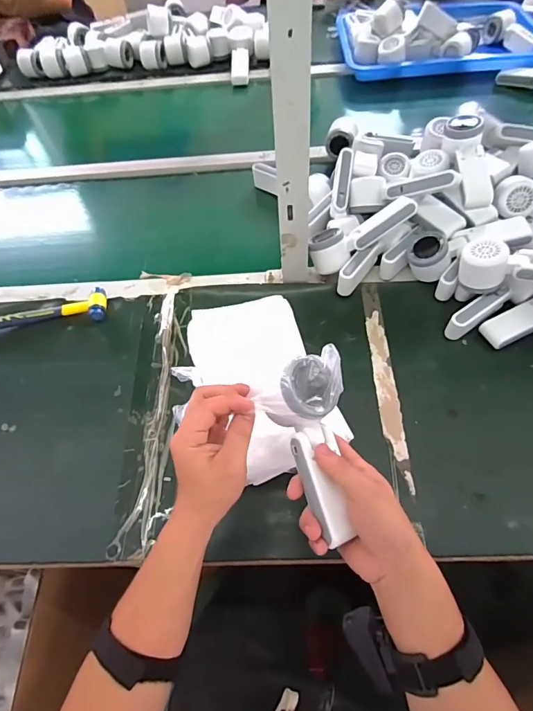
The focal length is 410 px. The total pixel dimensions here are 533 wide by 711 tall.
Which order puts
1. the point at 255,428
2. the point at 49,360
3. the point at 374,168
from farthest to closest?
the point at 374,168
the point at 49,360
the point at 255,428

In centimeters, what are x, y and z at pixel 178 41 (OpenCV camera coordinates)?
(-21.9, -78.4, 107.7)

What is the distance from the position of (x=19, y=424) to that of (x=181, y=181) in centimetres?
55.3

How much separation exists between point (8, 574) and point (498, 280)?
104.4cm

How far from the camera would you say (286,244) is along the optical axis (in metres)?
0.597

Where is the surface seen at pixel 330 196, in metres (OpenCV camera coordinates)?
(0.111, -0.271, 0.725)

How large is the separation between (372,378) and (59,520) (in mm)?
447

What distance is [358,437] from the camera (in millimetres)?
523

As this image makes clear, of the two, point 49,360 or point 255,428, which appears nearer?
point 255,428

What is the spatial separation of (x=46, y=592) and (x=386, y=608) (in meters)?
0.514

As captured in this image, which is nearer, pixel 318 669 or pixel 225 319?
pixel 225 319

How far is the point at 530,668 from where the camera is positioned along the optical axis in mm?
663

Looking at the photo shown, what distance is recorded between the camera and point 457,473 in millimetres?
497

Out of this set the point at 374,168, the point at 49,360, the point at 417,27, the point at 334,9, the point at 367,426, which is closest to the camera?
the point at 367,426

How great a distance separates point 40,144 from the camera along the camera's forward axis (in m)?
1.652

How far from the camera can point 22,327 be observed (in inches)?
25.95

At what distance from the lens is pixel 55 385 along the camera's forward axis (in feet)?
1.981

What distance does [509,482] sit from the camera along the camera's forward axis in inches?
19.28

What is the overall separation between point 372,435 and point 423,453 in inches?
2.60

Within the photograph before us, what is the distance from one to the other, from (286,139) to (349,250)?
0.210m

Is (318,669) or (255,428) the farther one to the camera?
(318,669)

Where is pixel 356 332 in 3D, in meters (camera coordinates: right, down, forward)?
(0.134, -0.032, 0.616)

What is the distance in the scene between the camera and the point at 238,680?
20.53 inches
